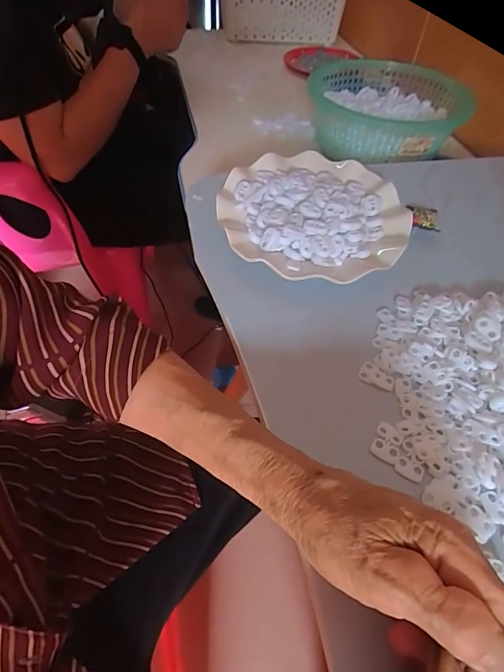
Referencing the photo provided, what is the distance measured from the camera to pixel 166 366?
0.857 feet

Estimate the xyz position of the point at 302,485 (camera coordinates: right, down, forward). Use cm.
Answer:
(2.5, 7.4, 19.7)

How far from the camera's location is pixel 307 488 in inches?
7.66

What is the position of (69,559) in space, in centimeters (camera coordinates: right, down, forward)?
(-15.1, 18.5, 32.6)

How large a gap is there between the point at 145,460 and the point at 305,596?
0.548 metres

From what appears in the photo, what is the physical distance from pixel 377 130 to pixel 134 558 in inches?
21.82

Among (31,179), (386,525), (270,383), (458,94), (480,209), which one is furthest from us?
(31,179)

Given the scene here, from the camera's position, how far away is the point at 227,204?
37.4 cm

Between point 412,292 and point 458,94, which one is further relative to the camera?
point 458,94

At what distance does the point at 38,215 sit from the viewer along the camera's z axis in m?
0.657

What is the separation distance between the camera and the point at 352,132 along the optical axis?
1.713 feet

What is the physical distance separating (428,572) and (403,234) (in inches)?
11.30

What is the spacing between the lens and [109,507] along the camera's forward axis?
0.381 metres

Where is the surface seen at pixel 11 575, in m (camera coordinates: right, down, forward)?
(-0.154, 0.153, 0.253)

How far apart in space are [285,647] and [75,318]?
2.533 feet

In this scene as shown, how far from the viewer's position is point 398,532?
0.171 metres

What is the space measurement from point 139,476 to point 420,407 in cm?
28.6

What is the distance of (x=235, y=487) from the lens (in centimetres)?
22.8

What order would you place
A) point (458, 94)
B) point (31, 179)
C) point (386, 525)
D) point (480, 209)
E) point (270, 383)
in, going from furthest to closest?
point (31, 179)
point (458, 94)
point (480, 209)
point (270, 383)
point (386, 525)

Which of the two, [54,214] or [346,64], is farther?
[54,214]

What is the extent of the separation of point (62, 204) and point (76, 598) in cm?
62.3

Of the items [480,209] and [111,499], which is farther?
[480,209]

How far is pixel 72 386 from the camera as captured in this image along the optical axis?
276 millimetres
